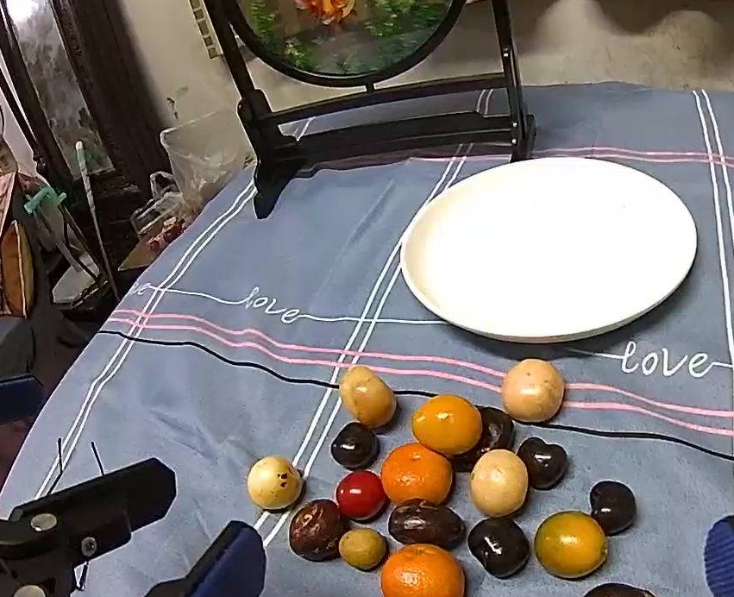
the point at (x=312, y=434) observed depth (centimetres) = 40.2
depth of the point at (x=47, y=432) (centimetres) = 52.2
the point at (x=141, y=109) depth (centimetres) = 158.9
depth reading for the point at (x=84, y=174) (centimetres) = 167.0
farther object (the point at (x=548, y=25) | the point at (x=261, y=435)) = point at (x=548, y=25)
